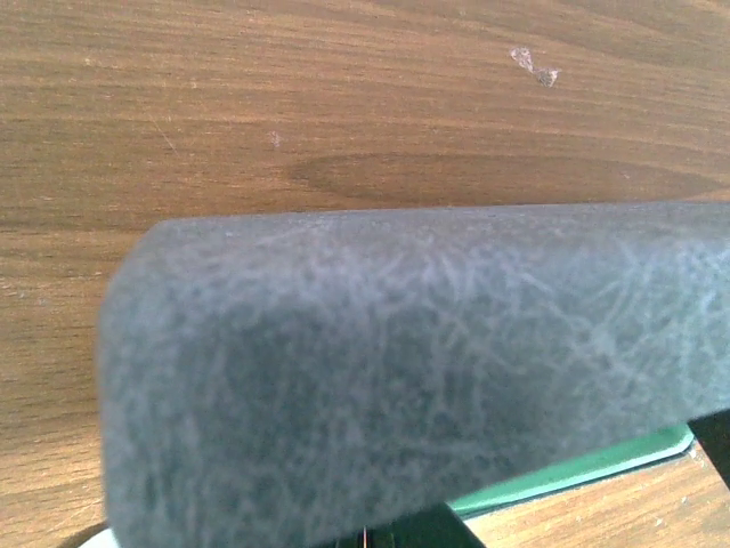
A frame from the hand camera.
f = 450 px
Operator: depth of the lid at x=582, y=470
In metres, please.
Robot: 0.13 m
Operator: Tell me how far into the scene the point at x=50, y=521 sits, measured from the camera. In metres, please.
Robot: 0.10 m
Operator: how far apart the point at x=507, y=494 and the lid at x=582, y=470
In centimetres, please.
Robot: 3 cm
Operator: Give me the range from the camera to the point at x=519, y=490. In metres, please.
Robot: 0.12 m
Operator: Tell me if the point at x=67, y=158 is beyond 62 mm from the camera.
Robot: yep
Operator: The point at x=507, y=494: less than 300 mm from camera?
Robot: yep
